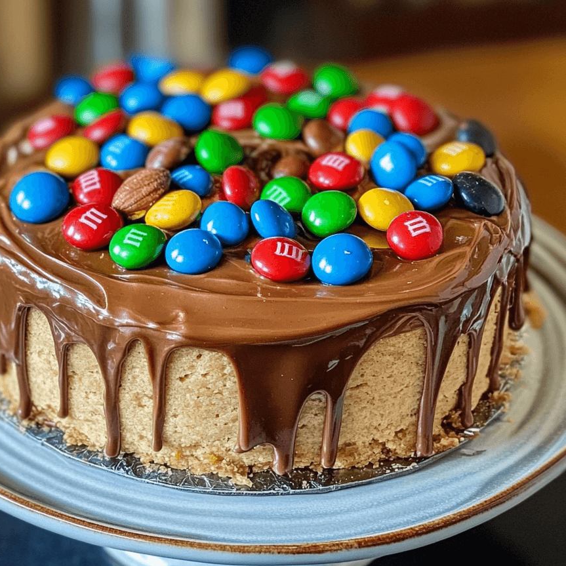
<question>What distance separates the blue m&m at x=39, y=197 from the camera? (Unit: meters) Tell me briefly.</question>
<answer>Somewhere near 0.306 m.</answer>
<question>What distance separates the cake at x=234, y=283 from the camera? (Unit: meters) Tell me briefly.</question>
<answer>Somewhere near 0.283 m.</answer>
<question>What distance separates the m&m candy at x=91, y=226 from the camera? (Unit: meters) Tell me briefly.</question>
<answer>Somewhere near 0.293 m.</answer>
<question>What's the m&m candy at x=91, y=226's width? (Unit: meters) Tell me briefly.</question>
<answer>About 0.014 m across.</answer>
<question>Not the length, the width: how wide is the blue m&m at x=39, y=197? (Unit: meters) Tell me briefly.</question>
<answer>Something like 0.015 m.</answer>
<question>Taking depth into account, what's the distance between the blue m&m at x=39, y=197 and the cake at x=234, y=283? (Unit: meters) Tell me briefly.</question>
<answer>Close to 0.058 m.</answer>
